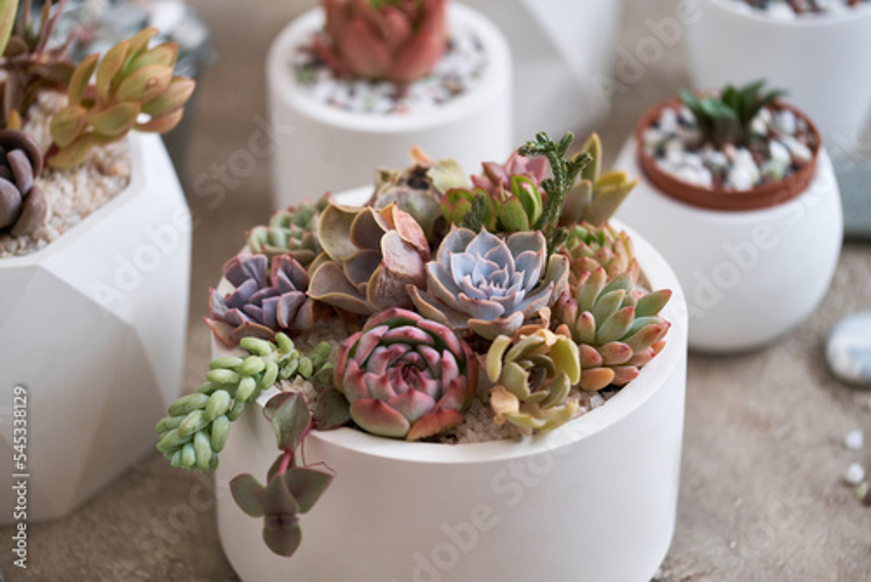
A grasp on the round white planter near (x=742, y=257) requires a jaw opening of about 110 millimeters.
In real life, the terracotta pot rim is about 83 millimeters long.
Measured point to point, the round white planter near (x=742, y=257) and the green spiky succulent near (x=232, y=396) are 292 millimeters apart.
